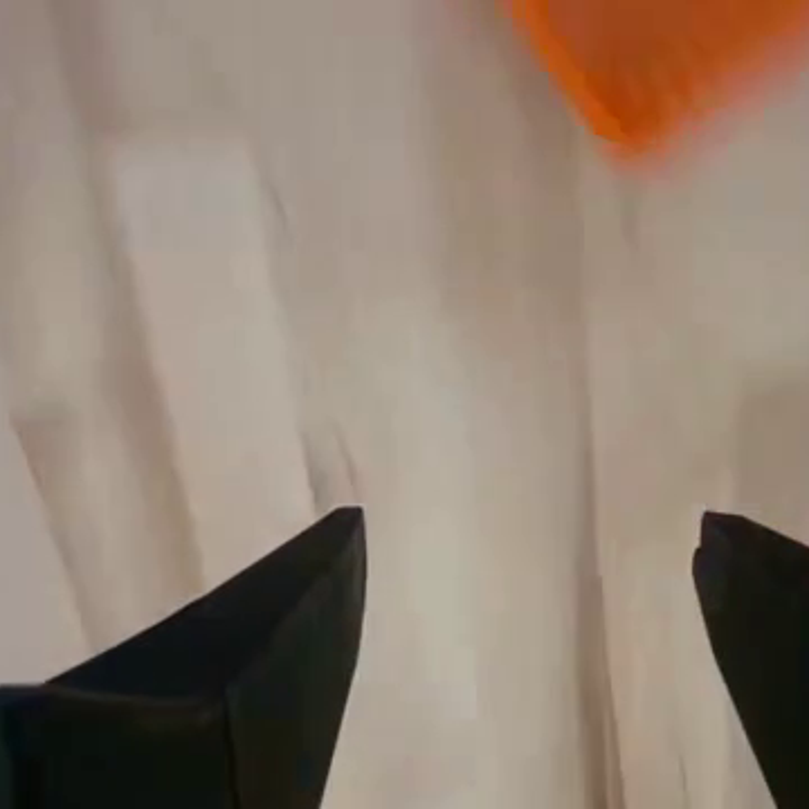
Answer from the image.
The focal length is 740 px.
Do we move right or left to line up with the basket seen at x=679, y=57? right
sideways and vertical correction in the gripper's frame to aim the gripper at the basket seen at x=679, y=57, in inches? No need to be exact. right by 2 inches and up by 3 inches
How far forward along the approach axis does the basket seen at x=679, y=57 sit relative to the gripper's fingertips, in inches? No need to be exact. 5 inches
